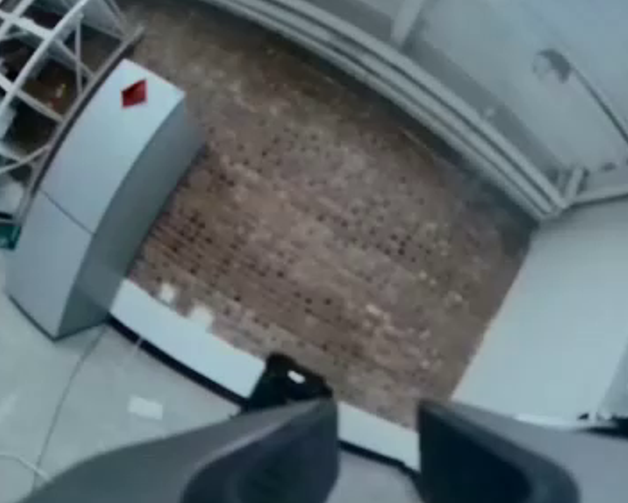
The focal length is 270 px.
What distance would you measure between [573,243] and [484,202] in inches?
29.86

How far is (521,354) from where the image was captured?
4.473ft

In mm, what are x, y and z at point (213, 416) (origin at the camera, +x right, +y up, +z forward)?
(-636, -959, 1455)

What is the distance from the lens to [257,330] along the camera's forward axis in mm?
1756

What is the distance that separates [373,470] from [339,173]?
215.3 cm

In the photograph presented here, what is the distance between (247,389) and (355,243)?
49.31 inches

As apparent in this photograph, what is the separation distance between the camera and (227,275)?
1758 millimetres

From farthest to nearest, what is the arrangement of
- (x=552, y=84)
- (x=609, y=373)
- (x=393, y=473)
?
(x=393, y=473)
(x=552, y=84)
(x=609, y=373)

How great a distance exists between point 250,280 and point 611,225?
2466mm

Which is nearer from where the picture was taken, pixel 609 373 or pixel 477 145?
pixel 609 373

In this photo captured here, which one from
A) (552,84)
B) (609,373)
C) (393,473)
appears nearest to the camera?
(609,373)

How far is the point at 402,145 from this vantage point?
1.796 m

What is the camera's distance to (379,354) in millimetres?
1762

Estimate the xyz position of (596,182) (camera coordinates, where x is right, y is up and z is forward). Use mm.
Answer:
(1990, 551, 1265)

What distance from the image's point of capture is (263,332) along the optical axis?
1.756 meters

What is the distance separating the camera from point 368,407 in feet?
5.724

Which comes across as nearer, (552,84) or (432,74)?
(552,84)

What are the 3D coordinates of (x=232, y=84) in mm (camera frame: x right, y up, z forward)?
(-600, 1150, 1758)

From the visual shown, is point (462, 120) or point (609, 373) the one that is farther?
point (462, 120)

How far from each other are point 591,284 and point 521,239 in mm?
772

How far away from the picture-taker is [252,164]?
176.5cm

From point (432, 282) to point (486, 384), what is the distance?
33.11 inches

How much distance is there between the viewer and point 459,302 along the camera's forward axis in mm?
1783
